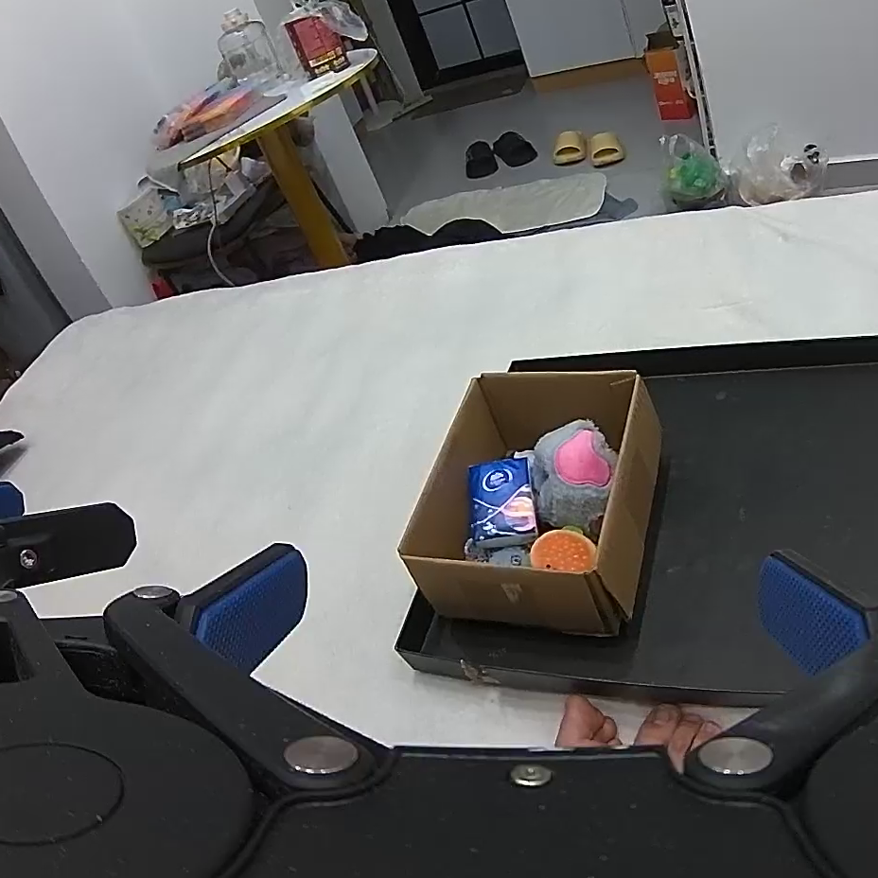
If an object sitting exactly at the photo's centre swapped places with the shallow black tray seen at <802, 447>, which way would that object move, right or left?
right
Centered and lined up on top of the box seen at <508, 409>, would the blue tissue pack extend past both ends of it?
no
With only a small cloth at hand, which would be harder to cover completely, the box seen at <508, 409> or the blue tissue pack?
the box
